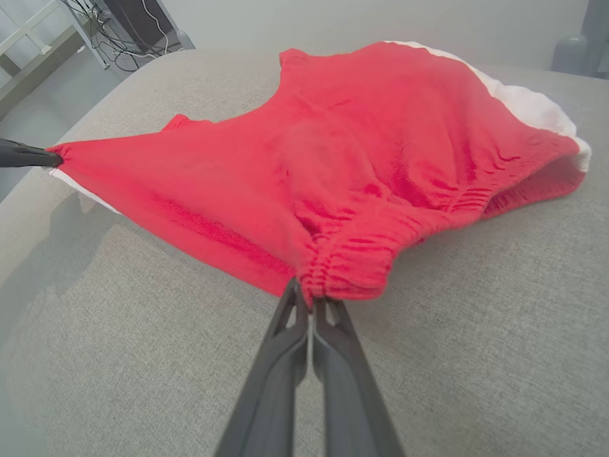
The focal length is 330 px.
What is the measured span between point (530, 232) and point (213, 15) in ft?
2.83

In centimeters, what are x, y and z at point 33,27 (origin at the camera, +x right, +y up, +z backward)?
(-149.6, 110.7, -175.0)

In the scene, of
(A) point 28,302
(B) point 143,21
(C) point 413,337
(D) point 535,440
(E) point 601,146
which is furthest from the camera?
(B) point 143,21

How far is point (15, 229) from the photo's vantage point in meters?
0.39

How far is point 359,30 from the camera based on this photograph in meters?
0.61

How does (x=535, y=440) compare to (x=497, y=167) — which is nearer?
(x=535, y=440)

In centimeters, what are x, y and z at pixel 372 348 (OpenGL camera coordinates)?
(3.9, -6.7, -18.6)

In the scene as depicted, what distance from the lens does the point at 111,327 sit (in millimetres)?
257

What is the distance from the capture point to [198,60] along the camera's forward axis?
0.54 meters

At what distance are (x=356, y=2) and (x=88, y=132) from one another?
1.619 feet

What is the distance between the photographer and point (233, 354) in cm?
21.0

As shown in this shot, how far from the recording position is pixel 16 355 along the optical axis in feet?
0.93

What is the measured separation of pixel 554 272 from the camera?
7.14 inches

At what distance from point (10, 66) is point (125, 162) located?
228.5 cm

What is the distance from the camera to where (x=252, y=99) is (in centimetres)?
39.5

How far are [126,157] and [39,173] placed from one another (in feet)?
0.99

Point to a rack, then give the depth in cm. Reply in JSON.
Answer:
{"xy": [131, 19], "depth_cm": 124.6}

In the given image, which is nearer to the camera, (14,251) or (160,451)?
(160,451)
